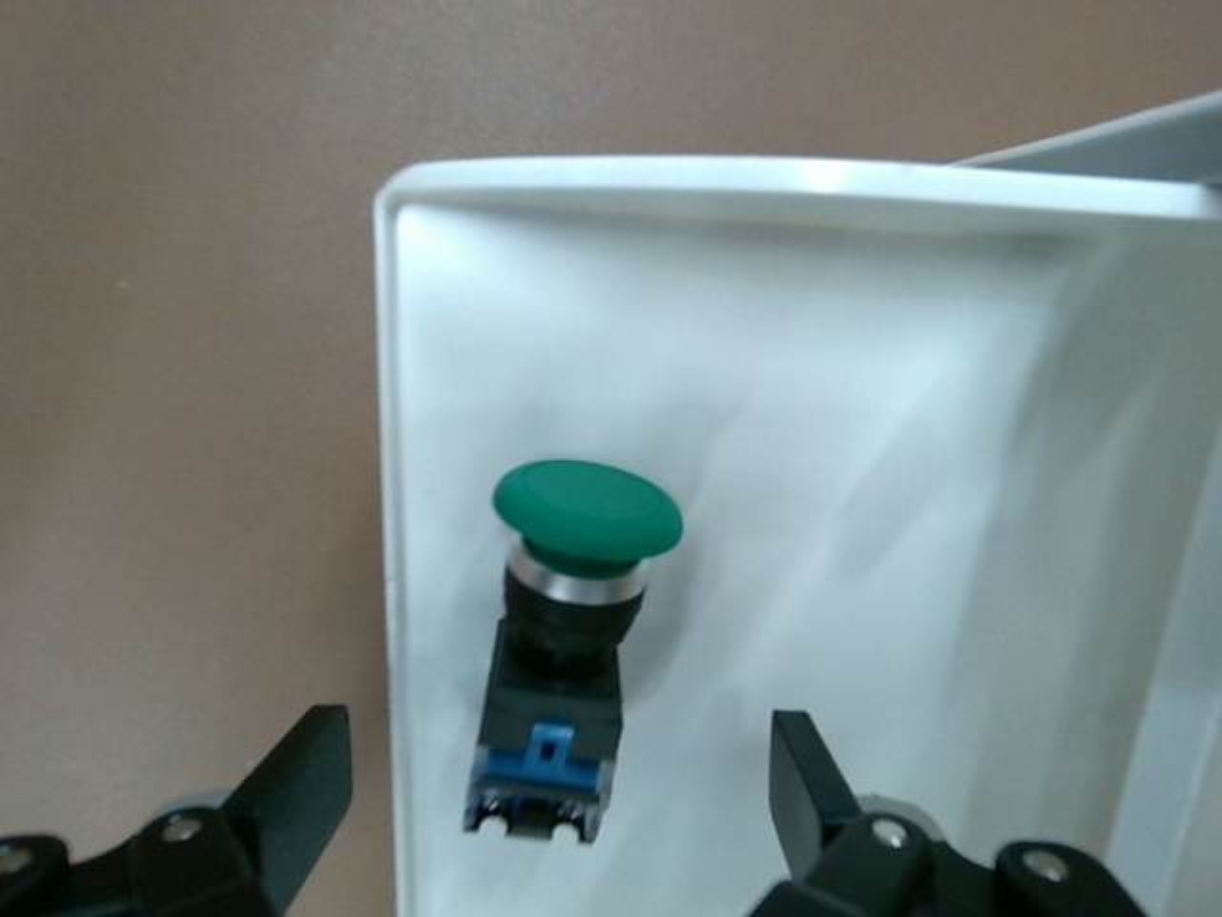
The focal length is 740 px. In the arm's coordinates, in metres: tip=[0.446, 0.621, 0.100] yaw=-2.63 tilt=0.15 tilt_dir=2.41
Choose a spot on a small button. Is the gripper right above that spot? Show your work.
Small button: at (569, 652)
Going straight down, the gripper lands at: (567, 730)
Offset right in the image ≈ 0.002 m
Offset up in the image ≈ 0.025 m
Image right, in the arm's axes = (cos(yaw), sin(yaw)) = (cos(-2.63), sin(-2.63)) = (-0.872, -0.490)
Image up, in the arm's axes = (-sin(yaw), cos(yaw)) = (0.490, -0.872)
Move = offset right × image right + offset up × image up = 0.002 × (-0.872, -0.490) + 0.025 × (0.490, -0.872) = (0.011, -0.023) m
Goal = tip + move = (0.446, 0.621) + (0.011, -0.023) = (0.457, 0.598) m
Distance to move = √(0.011² + (-0.023)²) = 0.025 m
Lined up (within 0.02 m)? 0.025 ≥ 0.02, so no
